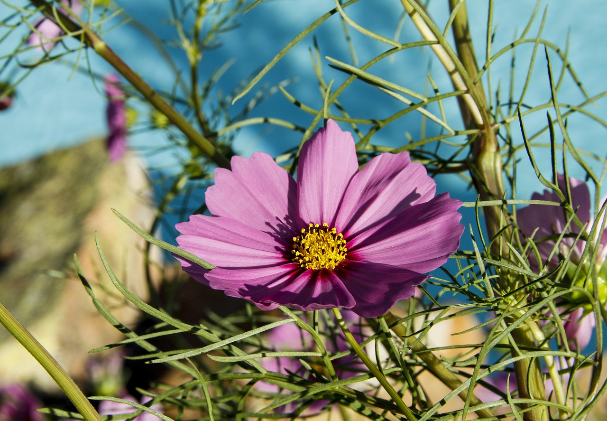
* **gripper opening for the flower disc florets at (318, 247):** 1.4 centimetres
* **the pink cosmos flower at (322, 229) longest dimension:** 7.2 centimetres
